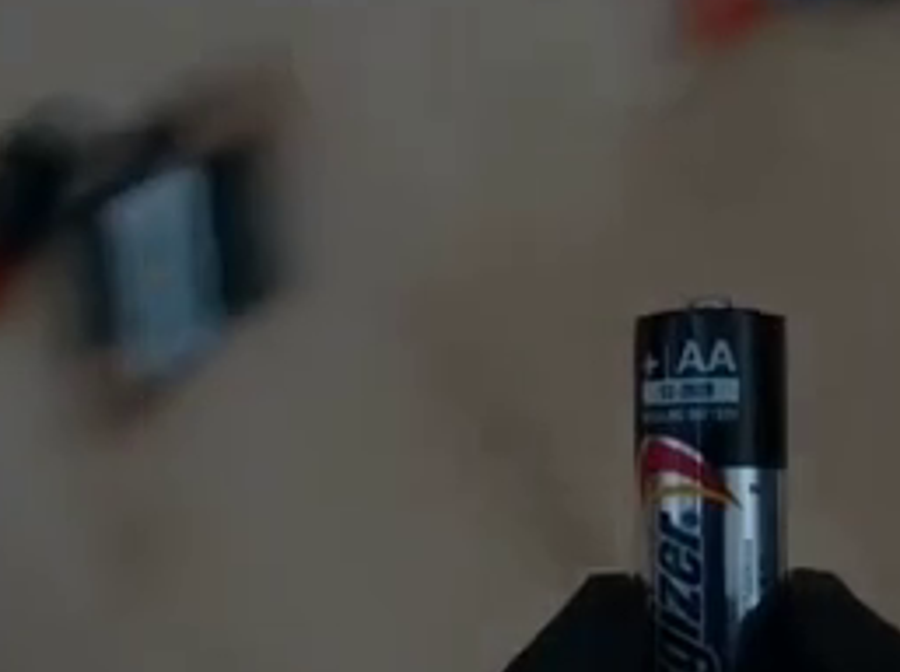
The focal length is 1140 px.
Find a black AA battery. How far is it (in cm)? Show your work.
Position in the image: (705, 572)
Opposite edges: (649, 586), (775, 586)
Size in the image = 775 − 649 = 126 px
True size ≈ 1.1 cm
Distance = focal length × true size ÷ size in the image = 1140 × 1.1 ÷ 126 = 10.0 cm
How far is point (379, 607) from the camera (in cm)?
25.3
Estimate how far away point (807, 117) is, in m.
0.24
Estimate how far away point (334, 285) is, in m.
0.24
